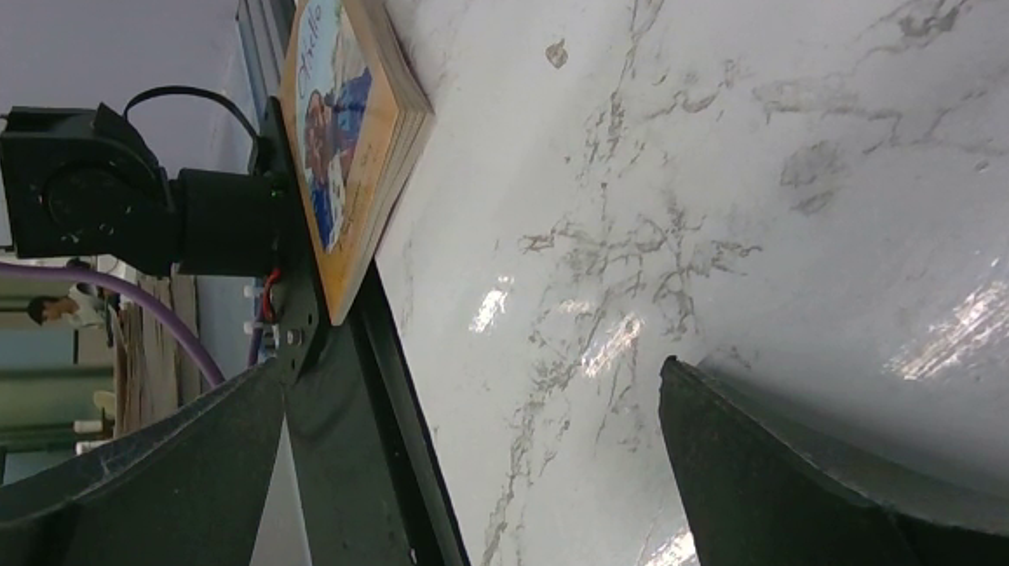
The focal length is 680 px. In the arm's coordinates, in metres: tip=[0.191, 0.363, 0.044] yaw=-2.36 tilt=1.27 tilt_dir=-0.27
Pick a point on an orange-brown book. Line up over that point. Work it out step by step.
Orange-brown book: pixel (356, 108)
Spot straight below the gripper: (613, 375)
Offset right in the image ≈ -0.157 m
Offset up in the image ≈ 0.120 m
Image right, in the arm's axes = (cos(yaw), sin(yaw)) = (cos(-2.36), sin(-2.36)) = (-0.710, -0.704)
Image up, in the arm's axes = (-sin(yaw), cos(yaw)) = (0.704, -0.710)
Move = offset right × image right + offset up × image up = -0.157 × (-0.710, -0.704) + 0.120 × (0.704, -0.710) = (0.196, 0.025) m
Goal = tip + move = (0.191, 0.363) + (0.196, 0.025) = (0.387, 0.388) m
Distance to move = √(0.196² + 0.025²) = 0.198 m
Lined up before the move (within 0.02 m)? 0.198 ≥ 0.02, so no
